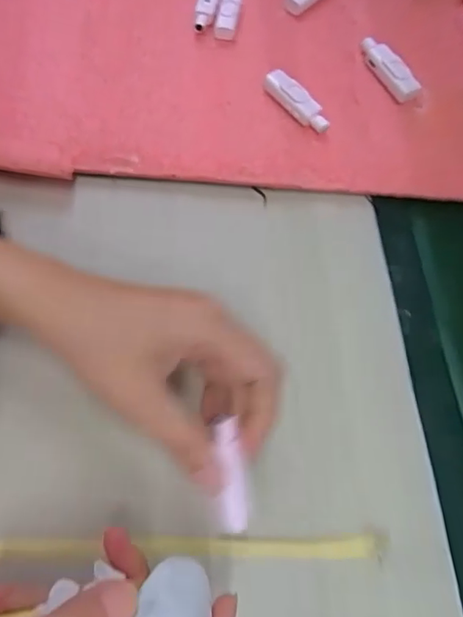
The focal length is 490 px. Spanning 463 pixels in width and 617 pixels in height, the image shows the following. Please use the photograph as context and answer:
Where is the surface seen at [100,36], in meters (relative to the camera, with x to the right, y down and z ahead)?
(-0.102, -0.214, 0.350)

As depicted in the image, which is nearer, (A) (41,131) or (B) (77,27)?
(A) (41,131)

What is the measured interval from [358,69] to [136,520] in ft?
1.116

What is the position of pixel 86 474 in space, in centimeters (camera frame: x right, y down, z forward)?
(-8.4, 9.3, 27.8)

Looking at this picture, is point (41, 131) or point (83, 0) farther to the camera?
point (83, 0)

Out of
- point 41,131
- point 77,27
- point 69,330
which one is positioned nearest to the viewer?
point 69,330

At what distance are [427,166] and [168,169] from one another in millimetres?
175

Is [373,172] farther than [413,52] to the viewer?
No

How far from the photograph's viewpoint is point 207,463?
0.812 feet

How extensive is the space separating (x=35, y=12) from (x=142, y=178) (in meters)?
0.176

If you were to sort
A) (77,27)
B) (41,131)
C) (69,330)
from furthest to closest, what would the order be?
(77,27)
(41,131)
(69,330)

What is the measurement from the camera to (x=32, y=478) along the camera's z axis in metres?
0.275

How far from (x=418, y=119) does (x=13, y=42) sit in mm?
307

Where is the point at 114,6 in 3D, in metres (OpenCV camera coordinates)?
(-0.093, -0.244, 0.360)

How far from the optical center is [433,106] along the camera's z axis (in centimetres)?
36.5

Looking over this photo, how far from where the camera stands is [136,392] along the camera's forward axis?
23.6 centimetres

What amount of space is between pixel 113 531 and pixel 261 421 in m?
0.094

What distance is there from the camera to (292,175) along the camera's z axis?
0.337m

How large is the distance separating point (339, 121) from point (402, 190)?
6.5 cm

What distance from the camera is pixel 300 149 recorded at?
13.35 inches

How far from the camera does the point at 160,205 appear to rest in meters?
0.337

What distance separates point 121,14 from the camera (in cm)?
35.6

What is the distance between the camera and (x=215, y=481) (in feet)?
0.814
